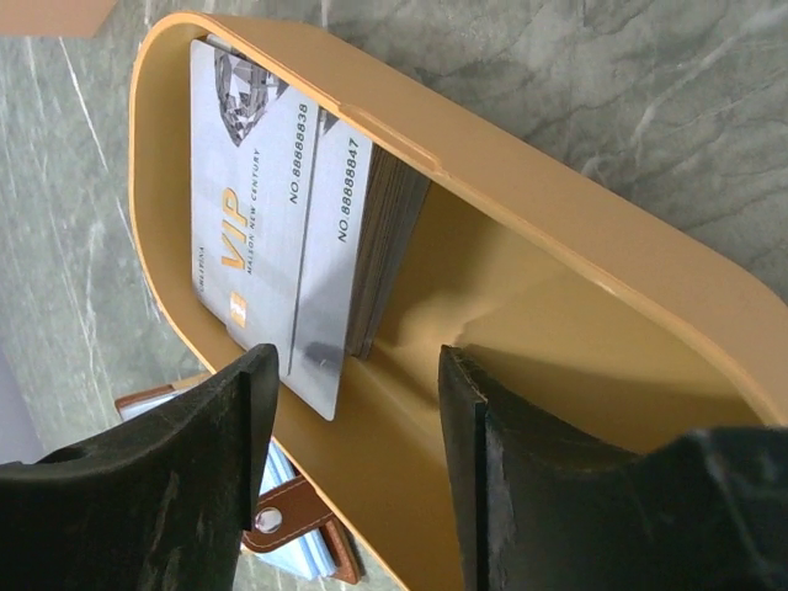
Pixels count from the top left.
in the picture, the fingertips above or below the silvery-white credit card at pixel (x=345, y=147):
below
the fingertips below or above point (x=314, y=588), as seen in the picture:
above
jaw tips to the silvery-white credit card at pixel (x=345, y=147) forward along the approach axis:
0.015 m
